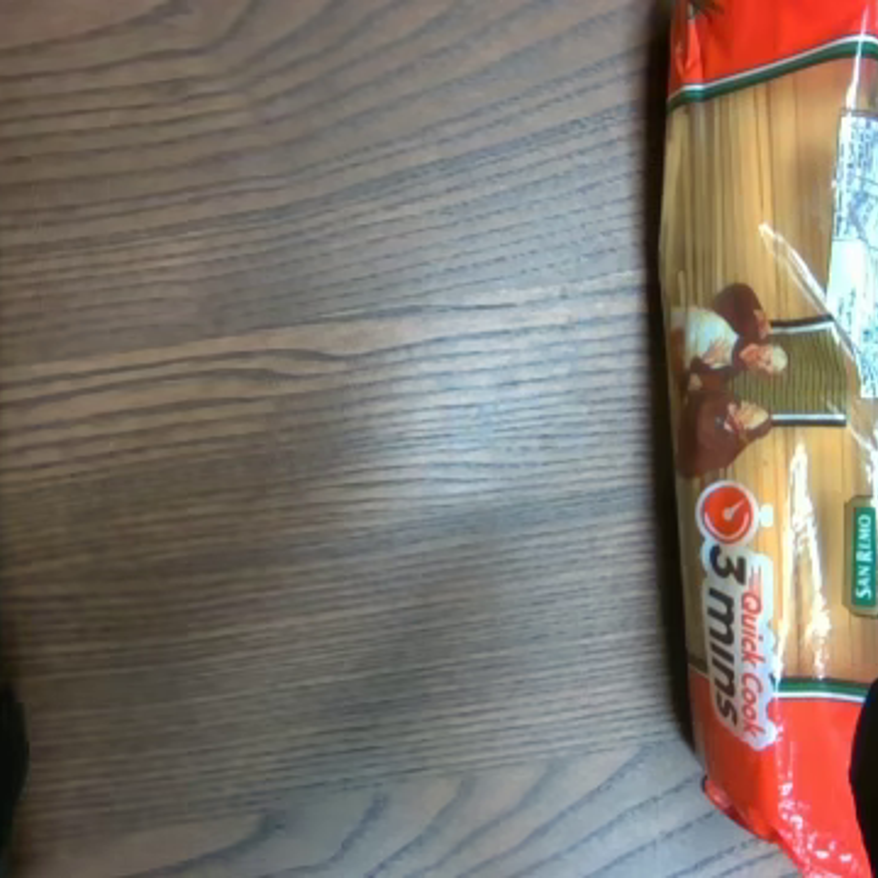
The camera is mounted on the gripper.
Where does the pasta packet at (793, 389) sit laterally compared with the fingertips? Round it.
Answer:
Estimate: 10 centimeters to the right.
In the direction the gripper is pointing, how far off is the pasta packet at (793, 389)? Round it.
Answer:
14 centimeters more.
